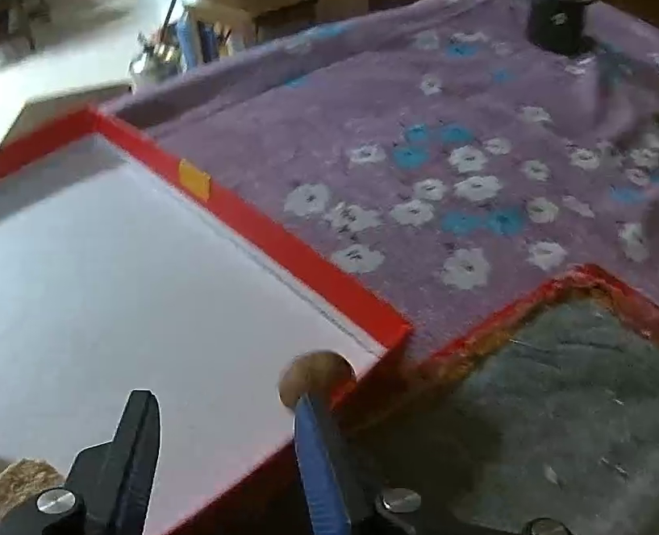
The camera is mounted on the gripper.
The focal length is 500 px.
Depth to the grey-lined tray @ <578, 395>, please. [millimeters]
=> ~180 mm.
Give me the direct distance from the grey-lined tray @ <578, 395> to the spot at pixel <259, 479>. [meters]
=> ~0.131 m.
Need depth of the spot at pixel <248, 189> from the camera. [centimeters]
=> ~27.2 cm.
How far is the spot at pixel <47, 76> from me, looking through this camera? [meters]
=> ~2.101 m.
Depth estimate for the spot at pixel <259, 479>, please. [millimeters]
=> ~136 mm.
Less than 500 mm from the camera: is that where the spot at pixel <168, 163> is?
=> Yes.
